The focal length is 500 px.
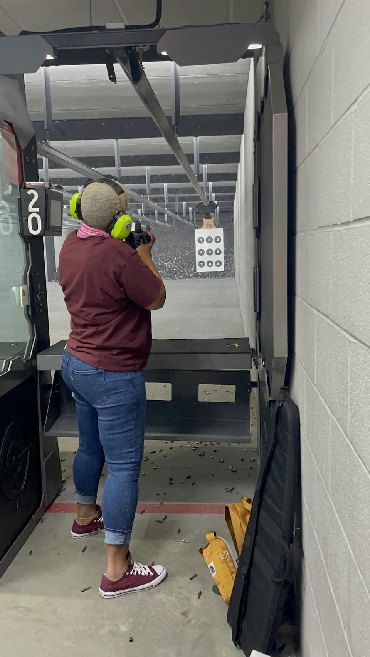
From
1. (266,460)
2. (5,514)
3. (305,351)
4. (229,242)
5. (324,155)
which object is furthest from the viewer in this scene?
(229,242)

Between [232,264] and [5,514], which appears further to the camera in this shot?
[232,264]

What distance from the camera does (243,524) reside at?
6.01ft

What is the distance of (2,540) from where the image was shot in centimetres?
187

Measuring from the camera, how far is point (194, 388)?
2.41 meters

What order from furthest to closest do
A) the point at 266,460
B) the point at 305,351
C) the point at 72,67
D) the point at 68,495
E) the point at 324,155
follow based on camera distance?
1. the point at 72,67
2. the point at 68,495
3. the point at 266,460
4. the point at 305,351
5. the point at 324,155

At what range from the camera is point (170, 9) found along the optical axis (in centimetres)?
253

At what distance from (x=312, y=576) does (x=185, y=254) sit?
15437 millimetres

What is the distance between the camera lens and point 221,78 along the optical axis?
3.64m

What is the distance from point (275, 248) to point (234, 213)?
10.8 meters

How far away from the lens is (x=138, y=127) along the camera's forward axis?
4.39m

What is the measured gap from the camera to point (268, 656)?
131 cm

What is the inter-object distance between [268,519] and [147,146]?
16.8 feet

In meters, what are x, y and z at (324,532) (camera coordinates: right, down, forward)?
(0.30, 0.44, 1.06)

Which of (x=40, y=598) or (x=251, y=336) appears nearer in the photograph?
(x=40, y=598)

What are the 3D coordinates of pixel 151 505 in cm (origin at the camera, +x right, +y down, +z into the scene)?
(-16, 84, 235)

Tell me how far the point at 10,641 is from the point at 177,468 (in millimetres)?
1316

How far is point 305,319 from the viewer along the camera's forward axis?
1.25 metres

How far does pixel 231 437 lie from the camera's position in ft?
7.27

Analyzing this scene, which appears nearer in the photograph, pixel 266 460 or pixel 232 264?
pixel 266 460

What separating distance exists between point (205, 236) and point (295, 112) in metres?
11.6

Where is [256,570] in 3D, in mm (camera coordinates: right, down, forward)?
(207, 708, 1450)

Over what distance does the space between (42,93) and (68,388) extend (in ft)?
8.05
